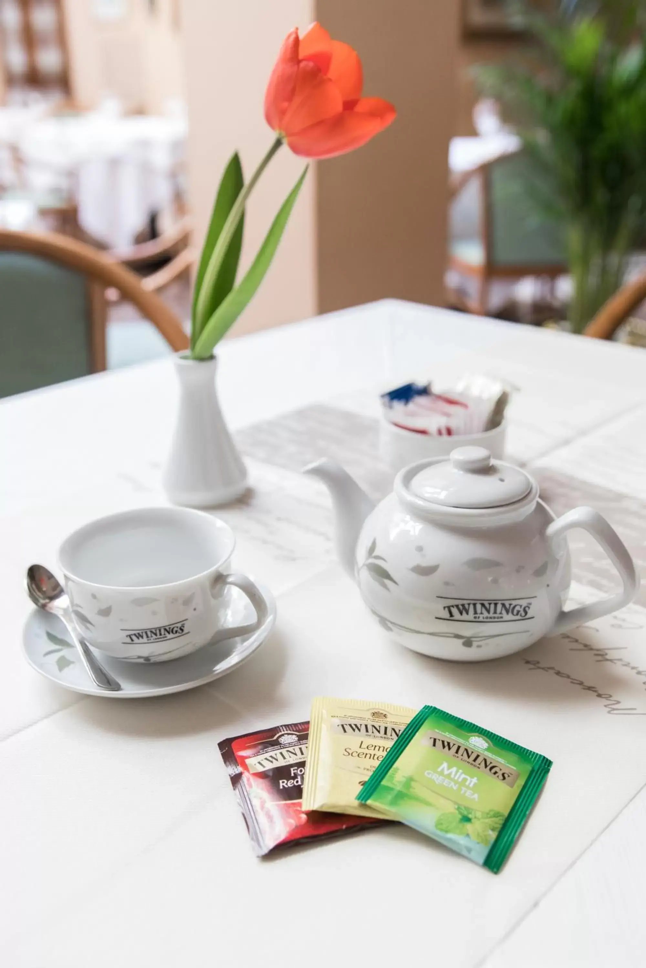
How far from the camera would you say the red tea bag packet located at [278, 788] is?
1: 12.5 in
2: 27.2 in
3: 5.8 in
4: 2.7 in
2: 27.2 in
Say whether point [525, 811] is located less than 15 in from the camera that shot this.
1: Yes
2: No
2: No
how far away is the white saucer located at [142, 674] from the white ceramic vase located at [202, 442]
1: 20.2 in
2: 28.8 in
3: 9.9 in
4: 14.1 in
3: 9.9 in
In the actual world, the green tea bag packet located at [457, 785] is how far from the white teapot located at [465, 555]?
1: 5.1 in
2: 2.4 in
1: 5.1 in
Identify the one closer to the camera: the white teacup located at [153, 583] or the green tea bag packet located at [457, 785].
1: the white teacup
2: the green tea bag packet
2: the green tea bag packet
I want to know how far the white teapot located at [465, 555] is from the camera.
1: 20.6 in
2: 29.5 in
2: 29.5 in
